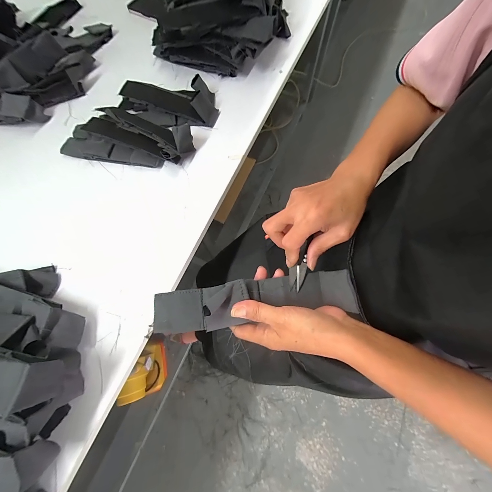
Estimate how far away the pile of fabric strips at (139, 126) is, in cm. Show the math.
Endpoints: (73, 130), (218, 118)
Real span ≈ 27.9 cm
Apparent span = √((218 − 73)² + (130 − 118)²) = 145 px
Focal length ≈ 220 px
Depth = focal length × real span / apparent span = 220 × 27.9 / 145 = 42.3 cm
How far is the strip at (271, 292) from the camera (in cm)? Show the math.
Endpoints: (153, 310), (356, 294)
Real span ≈ 21.9 cm
Apparent span = √((356 − 153)² + (310 − 294)²) = 204 px
Depth = focal length × real span / apparent span = 220 × 21.9 / 204 = 23.6 cm
